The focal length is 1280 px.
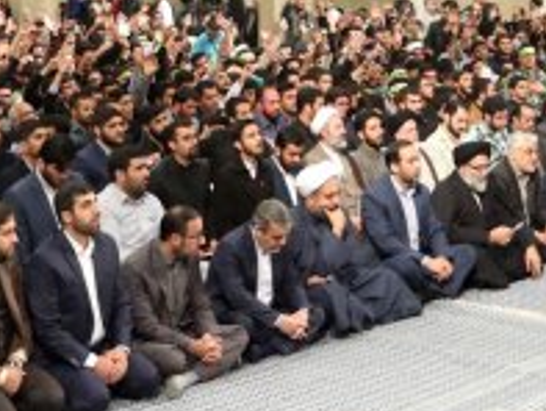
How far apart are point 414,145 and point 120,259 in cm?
171

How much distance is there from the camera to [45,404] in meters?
4.23

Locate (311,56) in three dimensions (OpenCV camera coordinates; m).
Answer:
(0.33, -1.22, 10.46)

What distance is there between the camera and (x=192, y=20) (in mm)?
14424

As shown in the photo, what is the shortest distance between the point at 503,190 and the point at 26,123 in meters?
2.36

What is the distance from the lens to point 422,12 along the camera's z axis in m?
16.1

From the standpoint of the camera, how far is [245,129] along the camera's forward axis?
6.07 m

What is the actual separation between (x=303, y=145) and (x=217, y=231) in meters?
0.69

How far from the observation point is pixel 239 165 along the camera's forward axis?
612cm

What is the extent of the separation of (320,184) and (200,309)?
109 cm

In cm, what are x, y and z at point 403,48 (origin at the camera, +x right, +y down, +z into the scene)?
(121, -144, 1168)

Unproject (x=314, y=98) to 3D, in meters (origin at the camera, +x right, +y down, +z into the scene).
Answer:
(0.26, -0.66, 7.83)

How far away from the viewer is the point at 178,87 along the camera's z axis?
25.8 feet

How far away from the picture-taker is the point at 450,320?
18.0ft

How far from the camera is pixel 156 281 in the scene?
479 cm

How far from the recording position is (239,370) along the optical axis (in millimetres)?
4842

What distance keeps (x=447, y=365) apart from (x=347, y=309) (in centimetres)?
59
